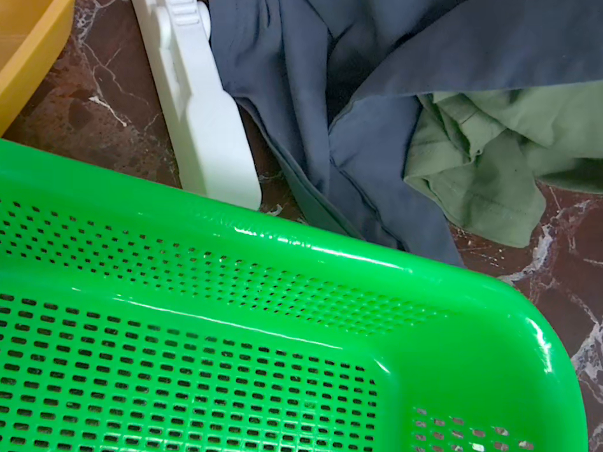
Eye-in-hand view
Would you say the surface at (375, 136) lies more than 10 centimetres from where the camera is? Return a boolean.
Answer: true
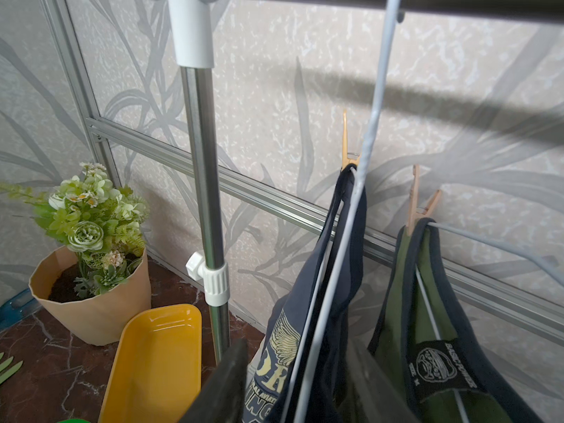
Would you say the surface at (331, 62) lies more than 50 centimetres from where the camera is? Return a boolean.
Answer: false
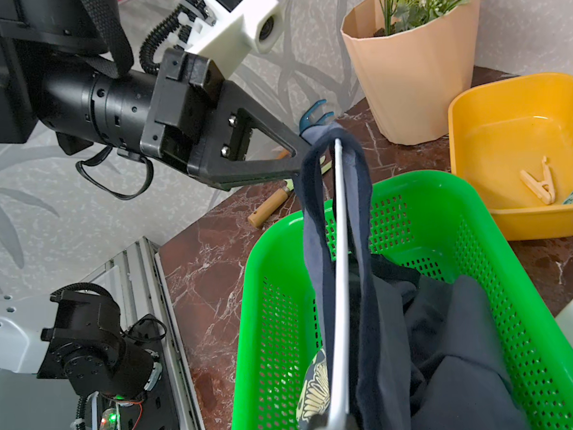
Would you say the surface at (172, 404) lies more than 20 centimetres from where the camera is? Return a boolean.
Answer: true
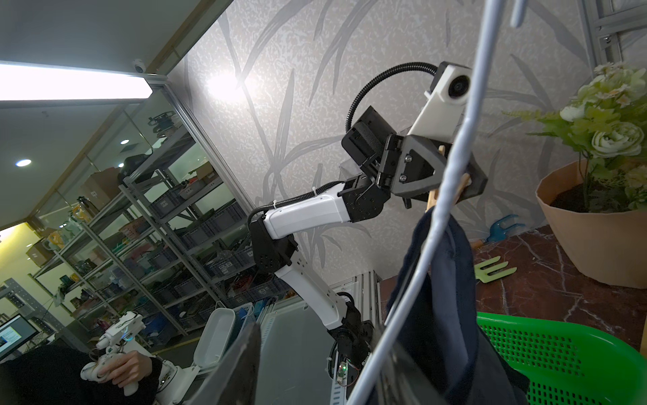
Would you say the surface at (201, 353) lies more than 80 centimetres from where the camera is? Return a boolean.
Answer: true
